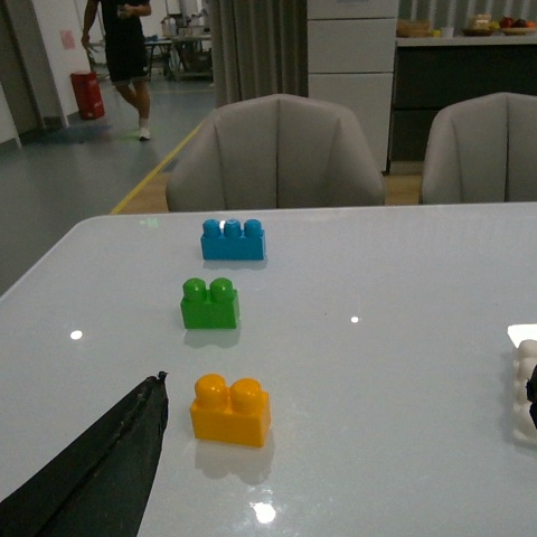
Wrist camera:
| fingertips to the block at x=232, y=414 along approach axis | 19 centimetres |
| the block at x=232, y=414 left or right of hand | left |
| EE-frame vertical error the block at x=232, y=414 | down: 23 centimetres |
